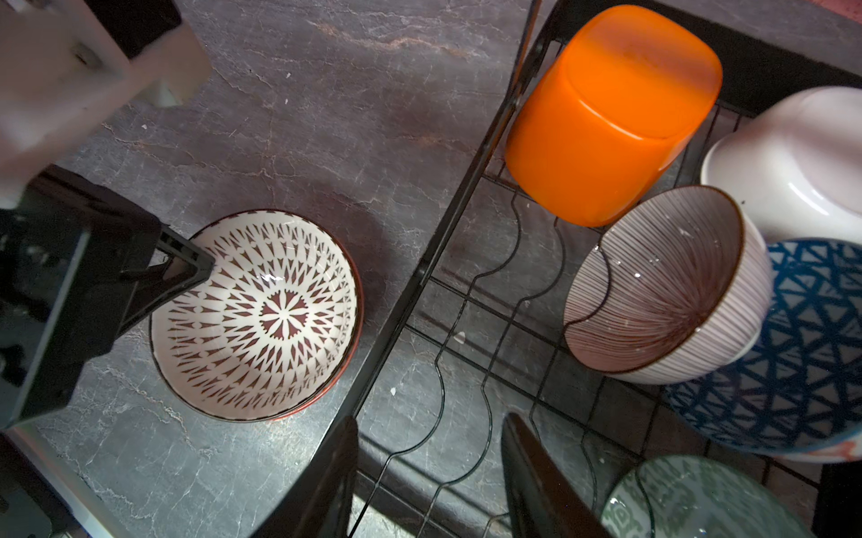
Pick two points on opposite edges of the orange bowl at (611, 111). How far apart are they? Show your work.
Physical span ≈ 8.7 cm
Edges: (547, 70), (673, 160)
Span in the image = √((673 − 547)² + (160 − 70)²) = 155 px
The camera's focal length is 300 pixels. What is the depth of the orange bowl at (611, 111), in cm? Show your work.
Distance from the camera = focal length × physical span / span in the image = 300 × 8.7 / 155 = 16.8 cm
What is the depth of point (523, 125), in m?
0.21
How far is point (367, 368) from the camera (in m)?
0.18
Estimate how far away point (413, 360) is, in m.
0.23
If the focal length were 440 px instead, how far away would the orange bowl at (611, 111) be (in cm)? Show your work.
Distance from the camera = focal length × physical span / span in the image = 440 × 8.7 / 155 = 24.7 cm
